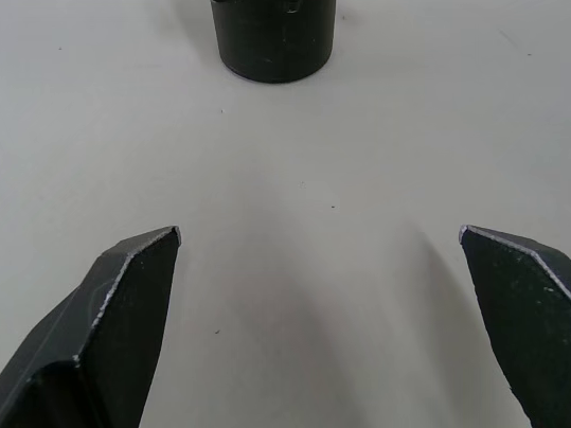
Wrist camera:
If I'm looking through this camera, how far away is the spot at (261, 234)? Report lengths in centimetres.

~12.4cm

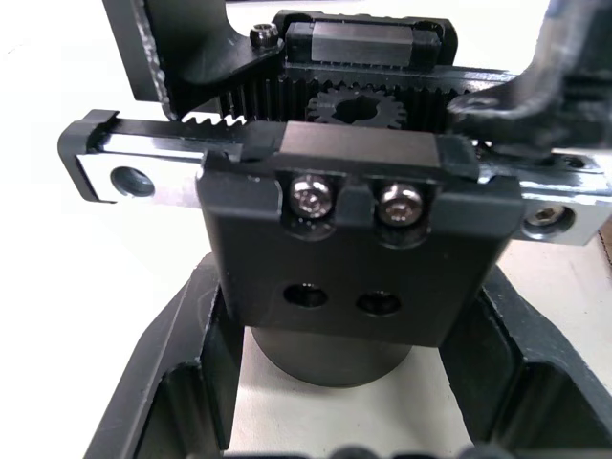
If I'm looking through this camera, how far away is the spot at (219, 296)? Report lengths in centimetres.

~6.8cm

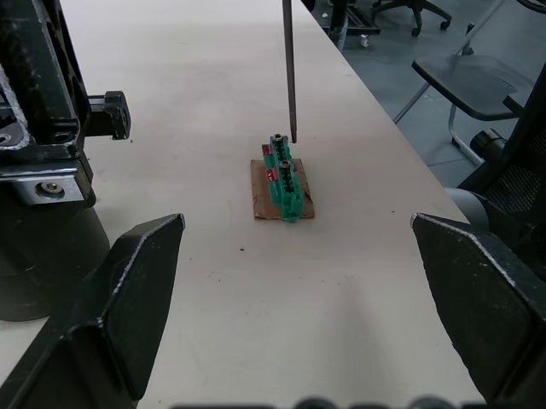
If I'm looking through this camera, how far away is the spot at (356, 334)? Report lengths in centimetres.

~11.9cm

